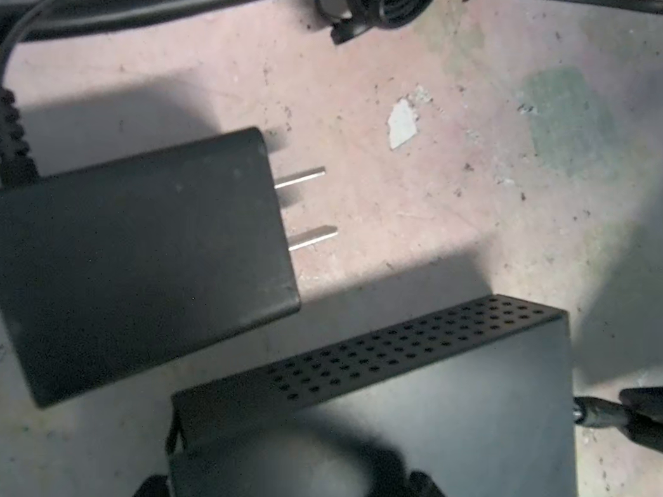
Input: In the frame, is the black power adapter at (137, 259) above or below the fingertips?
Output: above
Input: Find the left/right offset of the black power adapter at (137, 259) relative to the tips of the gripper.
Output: left 0.025 m
